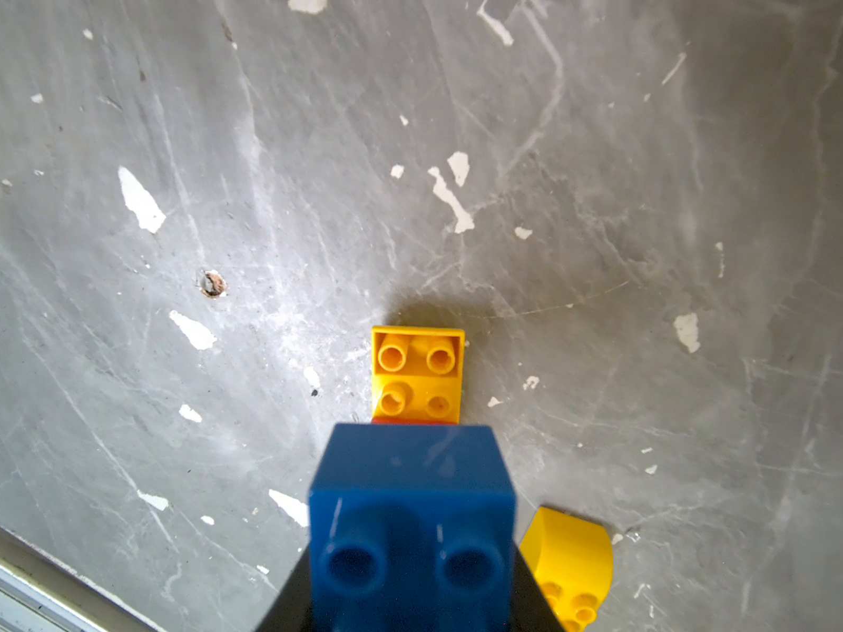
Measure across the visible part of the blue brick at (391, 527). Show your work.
True size ≈ 3.5 cm
Edge pixels: (309, 527), (513, 527)
Size in the image = 513 - 309 = 204 px
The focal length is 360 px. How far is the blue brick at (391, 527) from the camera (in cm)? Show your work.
Distance = focal length × true size / size in the image = 360 × 3.5 / 204 = 6.2 cm
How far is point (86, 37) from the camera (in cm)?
12.0
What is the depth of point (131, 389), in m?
0.157
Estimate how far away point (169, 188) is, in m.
0.132
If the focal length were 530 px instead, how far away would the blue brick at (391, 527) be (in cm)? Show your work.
Distance = focal length × true size / size in the image = 530 × 3.5 / 204 = 9.1 cm
